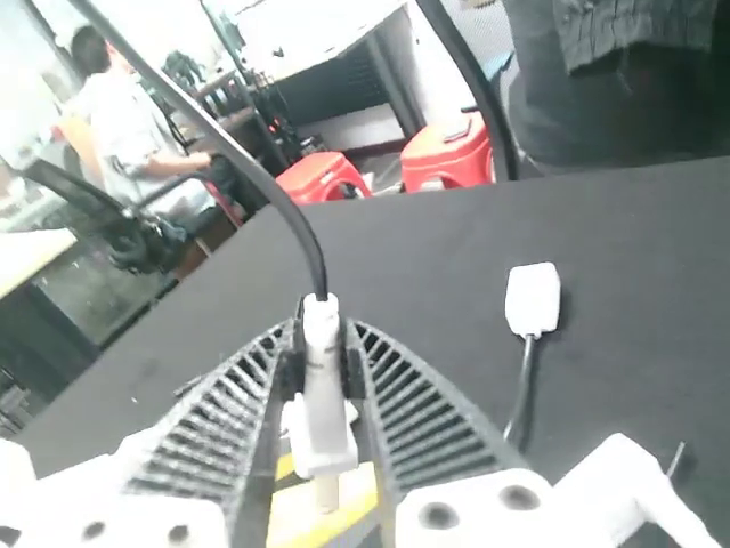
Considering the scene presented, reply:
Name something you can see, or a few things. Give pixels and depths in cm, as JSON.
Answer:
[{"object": "white two-prong plug", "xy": [321, 416], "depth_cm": 12.7}]

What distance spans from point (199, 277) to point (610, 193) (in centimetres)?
52.1

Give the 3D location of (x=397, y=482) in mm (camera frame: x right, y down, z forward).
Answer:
(6, 35, 85)

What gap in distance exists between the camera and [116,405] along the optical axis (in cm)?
52.8

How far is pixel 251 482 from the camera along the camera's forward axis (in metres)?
0.09

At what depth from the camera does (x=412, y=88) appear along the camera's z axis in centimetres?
232.8

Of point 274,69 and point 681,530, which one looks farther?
point 274,69

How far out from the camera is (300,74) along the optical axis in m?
2.54

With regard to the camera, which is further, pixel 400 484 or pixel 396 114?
pixel 396 114

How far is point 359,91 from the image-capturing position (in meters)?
2.45

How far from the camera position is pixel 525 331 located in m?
0.33

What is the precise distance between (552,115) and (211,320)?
0.51 metres

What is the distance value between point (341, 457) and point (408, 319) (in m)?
0.29

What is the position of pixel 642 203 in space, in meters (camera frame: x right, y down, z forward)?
(0.216, -0.047, 0.396)

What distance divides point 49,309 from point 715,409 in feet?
4.58

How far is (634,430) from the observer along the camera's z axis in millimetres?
257

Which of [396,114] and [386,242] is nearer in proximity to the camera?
[386,242]

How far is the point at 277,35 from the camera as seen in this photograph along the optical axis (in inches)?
94.53
